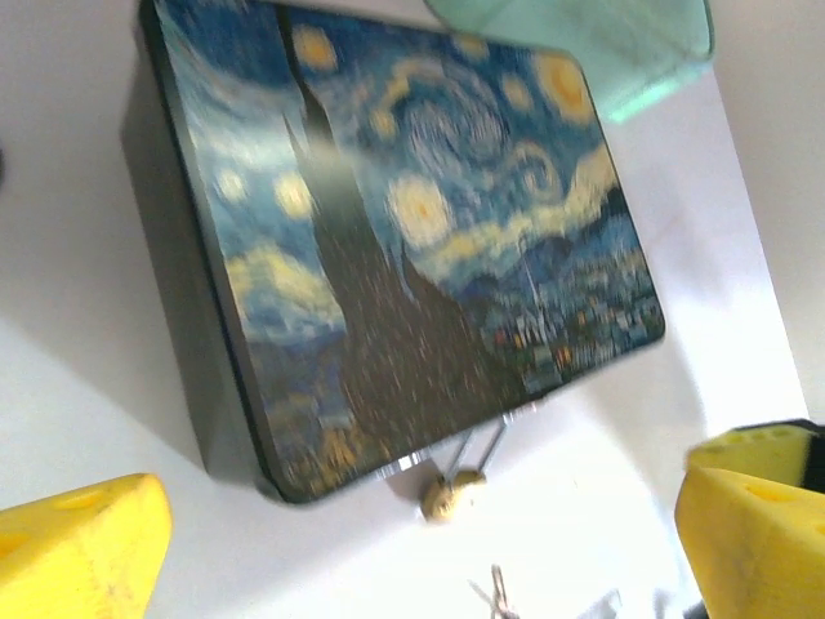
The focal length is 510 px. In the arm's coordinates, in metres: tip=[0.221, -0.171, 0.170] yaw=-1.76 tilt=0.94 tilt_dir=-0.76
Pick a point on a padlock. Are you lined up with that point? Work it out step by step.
Padlock: pixel (445, 494)
Where the gripper would land if lowered vertically: (280, 487)
Gap right in the image: about 0.113 m
Gap up in the image: about -0.008 m
Image right, in the arm's axes = (cos(yaw), sin(yaw)) = (cos(-1.76), sin(-1.76)) = (-0.188, -0.982)
Image up, in the arm's axes = (-sin(yaw), cos(yaw)) = (0.982, -0.188)
Move = gap right * image right + gap up * image up = 0.113 * (-0.188, -0.982) + (-0.008) * (0.982, -0.188) = (-0.029, -0.109) m
New position = tip + move = (0.221, -0.171) + (-0.029, -0.109) = (0.192, -0.280) m
Length of the move = sqrt((-0.029)^2 + (-0.109)^2) = 0.113 m
Lined up (within 0.02 m)? 0.113 >= 0.02, so no
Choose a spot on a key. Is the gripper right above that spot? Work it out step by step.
Key: pixel (496, 593)
Where the gripper would land if lowered vertically: (280, 487)
Gap right in the image: about 0.166 m
Gap up in the image: about -0.065 m
Image right, in the arm's axes = (cos(yaw), sin(yaw)) = (cos(-1.76), sin(-1.76)) = (-0.188, -0.982)
Image up, in the arm's axes = (-sin(yaw), cos(yaw)) = (0.982, -0.188)
Move = gap right * image right + gap up * image up = 0.166 * (-0.188, -0.982) + (-0.065) * (0.982, -0.188) = (-0.095, -0.151) m
New position = tip + move = (0.221, -0.171) + (-0.095, -0.151) = (0.126, -0.322) m
Length of the move = sqrt((-0.095)^2 + (-0.151)^2) = 0.178 m
Lined up (within 0.02 m)? 0.178 >= 0.02, so no
